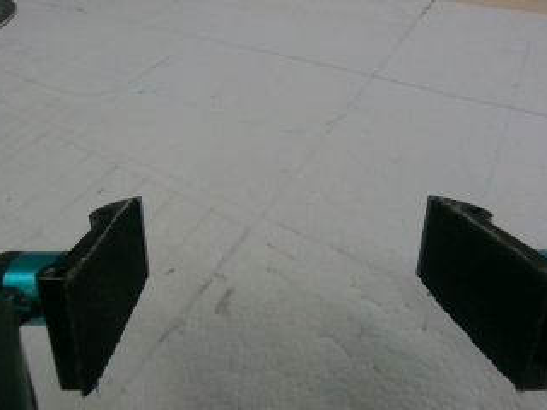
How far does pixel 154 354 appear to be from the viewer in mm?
116

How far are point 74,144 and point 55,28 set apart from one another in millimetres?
177

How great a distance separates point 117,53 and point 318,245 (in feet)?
0.704

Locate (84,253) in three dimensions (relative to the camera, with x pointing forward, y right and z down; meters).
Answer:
(0.070, -0.037, 0.010)

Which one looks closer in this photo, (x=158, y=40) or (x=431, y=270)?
(x=431, y=270)

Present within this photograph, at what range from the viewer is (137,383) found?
0.110 meters

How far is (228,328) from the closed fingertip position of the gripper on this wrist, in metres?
0.039

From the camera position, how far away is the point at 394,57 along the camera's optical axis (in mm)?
238

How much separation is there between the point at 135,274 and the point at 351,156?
11.9 centimetres

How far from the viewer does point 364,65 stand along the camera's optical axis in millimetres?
233

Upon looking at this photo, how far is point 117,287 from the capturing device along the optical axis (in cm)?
8.1

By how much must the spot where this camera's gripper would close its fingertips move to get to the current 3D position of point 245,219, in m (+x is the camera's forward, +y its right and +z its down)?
(0.041, -0.012, 0.000)

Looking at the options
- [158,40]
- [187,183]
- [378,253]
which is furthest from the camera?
[158,40]

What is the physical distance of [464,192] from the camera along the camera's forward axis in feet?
0.525

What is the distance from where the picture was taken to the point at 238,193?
0.164 m

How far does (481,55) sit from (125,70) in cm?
22.5

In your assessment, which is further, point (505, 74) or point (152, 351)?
point (505, 74)

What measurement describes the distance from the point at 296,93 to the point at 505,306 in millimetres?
167

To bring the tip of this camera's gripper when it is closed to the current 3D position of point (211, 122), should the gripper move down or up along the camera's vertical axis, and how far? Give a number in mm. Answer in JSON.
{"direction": "up", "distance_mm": 51}

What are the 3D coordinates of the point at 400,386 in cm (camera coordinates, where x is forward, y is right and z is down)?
(10.9, 3.6, 5.2)

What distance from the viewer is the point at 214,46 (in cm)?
25.9

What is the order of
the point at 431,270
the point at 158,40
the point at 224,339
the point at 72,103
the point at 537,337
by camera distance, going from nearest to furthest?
the point at 537,337 → the point at 431,270 → the point at 224,339 → the point at 72,103 → the point at 158,40

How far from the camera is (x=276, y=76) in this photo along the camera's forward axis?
0.228m

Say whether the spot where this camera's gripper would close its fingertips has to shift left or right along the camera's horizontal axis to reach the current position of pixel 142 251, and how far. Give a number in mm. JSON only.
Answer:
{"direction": "left", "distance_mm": 35}

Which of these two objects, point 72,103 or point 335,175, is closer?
point 335,175

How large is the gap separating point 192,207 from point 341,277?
0.068 meters

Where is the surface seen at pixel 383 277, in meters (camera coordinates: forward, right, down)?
(0.134, 0.038, 0.026)
